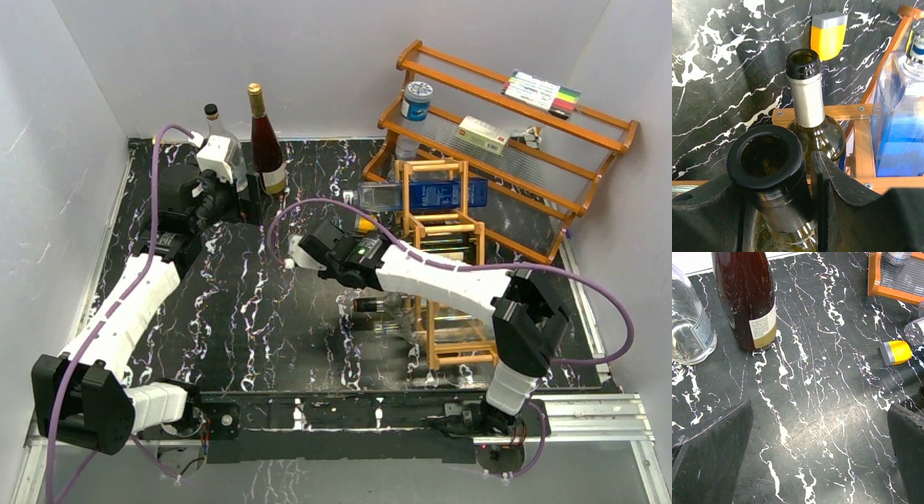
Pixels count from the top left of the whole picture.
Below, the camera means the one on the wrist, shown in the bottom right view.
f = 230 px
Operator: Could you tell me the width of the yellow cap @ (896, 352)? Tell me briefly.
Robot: Approximately 56 millimeters.
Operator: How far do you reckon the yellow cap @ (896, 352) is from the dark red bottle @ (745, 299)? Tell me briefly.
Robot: I get 280 millimeters.
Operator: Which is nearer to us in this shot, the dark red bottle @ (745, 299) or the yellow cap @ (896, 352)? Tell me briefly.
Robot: The dark red bottle is in front.
